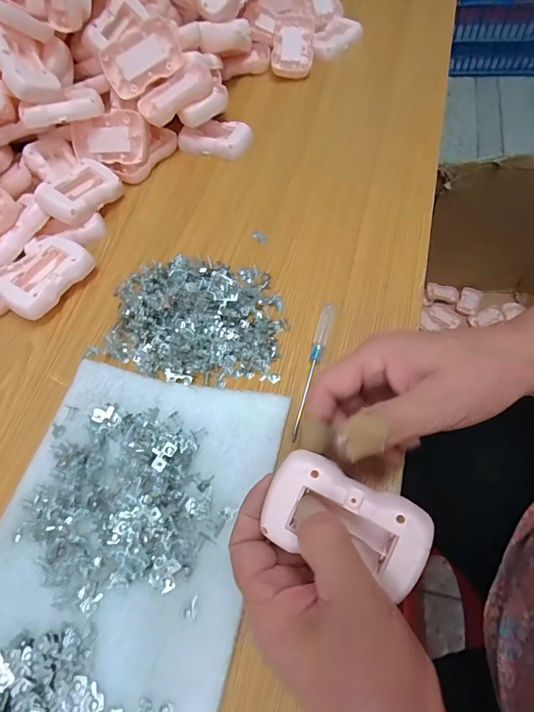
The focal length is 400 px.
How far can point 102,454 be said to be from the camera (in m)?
0.302

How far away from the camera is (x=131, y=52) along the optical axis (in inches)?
18.22

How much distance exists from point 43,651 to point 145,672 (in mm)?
67

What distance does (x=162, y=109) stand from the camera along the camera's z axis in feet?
1.484

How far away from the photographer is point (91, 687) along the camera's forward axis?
23.7 cm

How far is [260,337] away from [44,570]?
229 mm

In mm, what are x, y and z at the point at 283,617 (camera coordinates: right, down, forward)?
(7, 121, 186)

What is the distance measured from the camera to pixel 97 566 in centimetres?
26.6

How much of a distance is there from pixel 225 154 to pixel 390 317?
0.288 meters

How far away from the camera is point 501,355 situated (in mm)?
222

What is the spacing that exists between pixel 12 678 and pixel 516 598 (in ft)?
1.138

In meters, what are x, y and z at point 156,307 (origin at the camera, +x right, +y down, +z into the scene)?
(-0.099, -0.044, 0.360)

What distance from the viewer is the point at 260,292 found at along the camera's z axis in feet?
1.209

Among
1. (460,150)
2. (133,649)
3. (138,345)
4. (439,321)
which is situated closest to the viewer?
(133,649)

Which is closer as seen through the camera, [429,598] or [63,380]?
[63,380]

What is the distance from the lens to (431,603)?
0.861 meters

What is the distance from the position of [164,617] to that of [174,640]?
1.4 centimetres

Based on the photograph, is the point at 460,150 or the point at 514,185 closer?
the point at 514,185

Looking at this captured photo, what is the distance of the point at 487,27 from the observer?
1.447 m

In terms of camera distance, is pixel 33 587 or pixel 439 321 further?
pixel 439 321

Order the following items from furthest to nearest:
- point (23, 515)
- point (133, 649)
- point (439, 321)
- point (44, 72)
point (439, 321) > point (44, 72) > point (23, 515) > point (133, 649)

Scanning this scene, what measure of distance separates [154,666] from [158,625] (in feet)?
0.069

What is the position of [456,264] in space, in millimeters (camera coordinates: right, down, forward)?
(489, -236, 1035)
